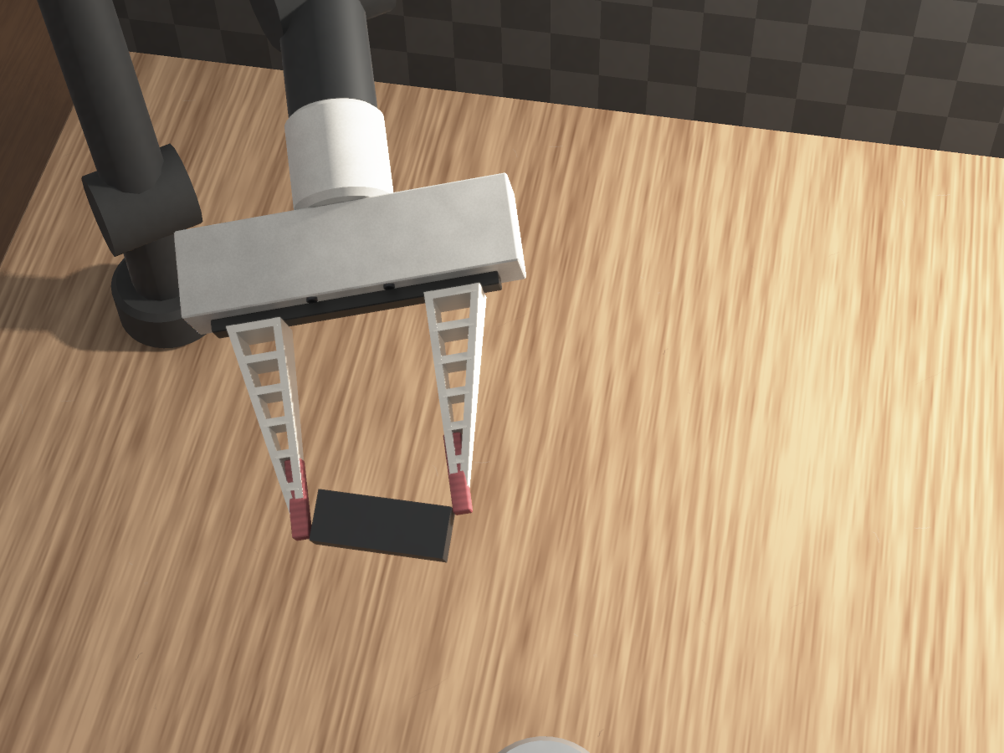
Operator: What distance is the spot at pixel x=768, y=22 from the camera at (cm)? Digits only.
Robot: 116.8
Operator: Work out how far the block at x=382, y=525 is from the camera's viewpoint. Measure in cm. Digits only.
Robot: 74.3
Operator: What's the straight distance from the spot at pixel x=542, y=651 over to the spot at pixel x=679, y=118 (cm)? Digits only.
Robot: 42.7
